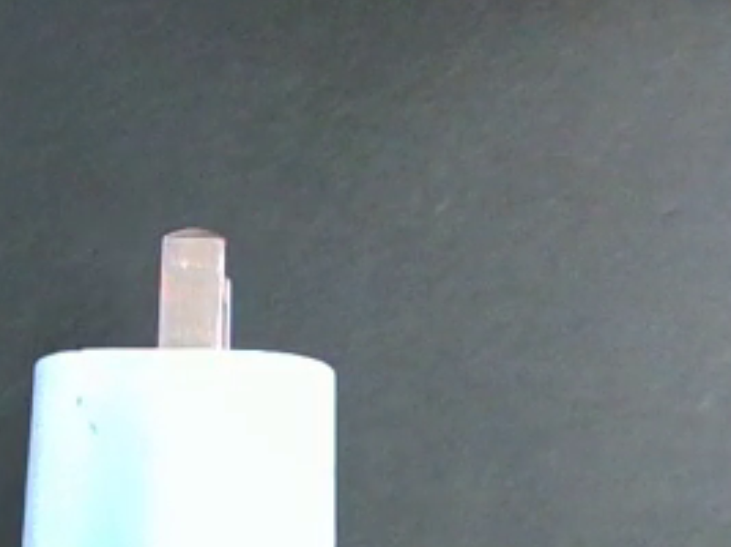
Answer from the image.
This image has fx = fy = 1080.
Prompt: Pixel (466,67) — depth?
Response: 16.8 centimeters.

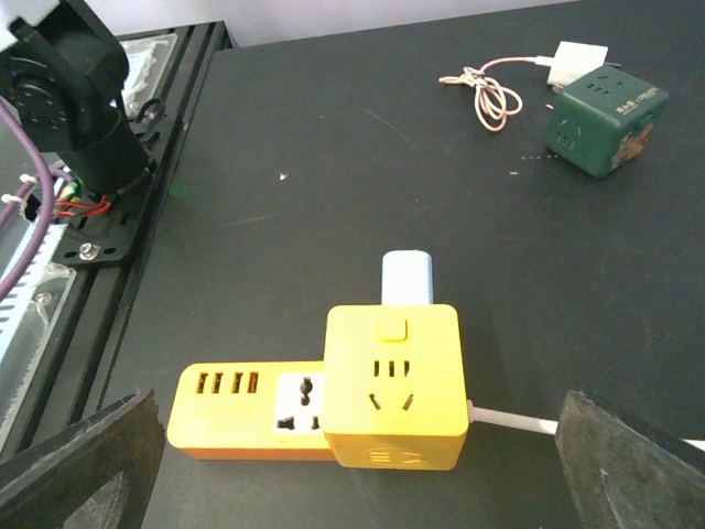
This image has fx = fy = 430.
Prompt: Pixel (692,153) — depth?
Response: 34.5 centimeters.

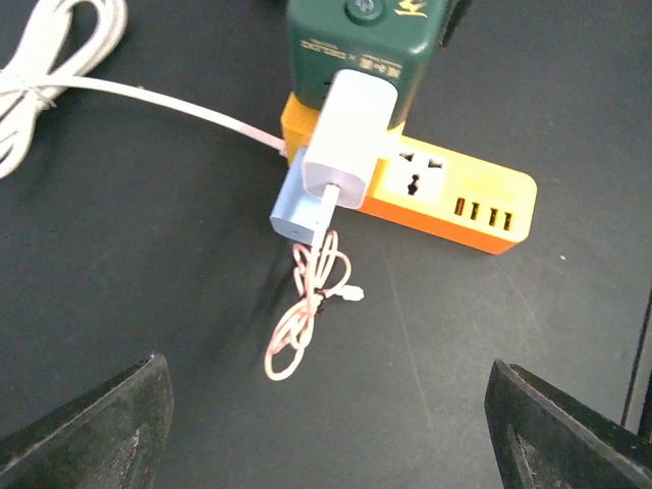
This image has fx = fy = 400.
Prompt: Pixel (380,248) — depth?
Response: 27.9 centimeters.

